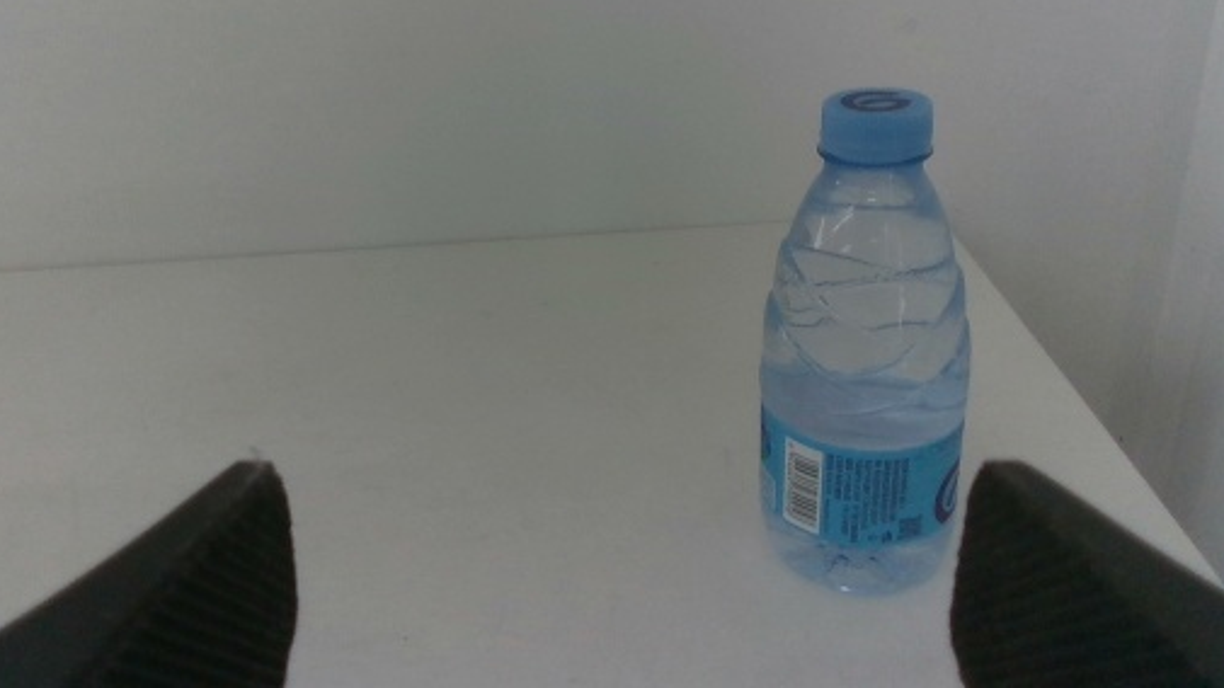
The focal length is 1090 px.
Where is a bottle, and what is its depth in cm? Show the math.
Pixel: (866, 347)
Edge pixels: (864, 90), (864, 592)
Size in pixels = 592 − 90 = 502 px
Physical size ≈ 16.5 cm
Distance = focal length × physical size ÷ size in pixels = 1090 × 16.5 ÷ 502 = 35.8 cm
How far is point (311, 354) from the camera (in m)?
0.528
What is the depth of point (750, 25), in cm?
60.8
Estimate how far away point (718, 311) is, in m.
0.551
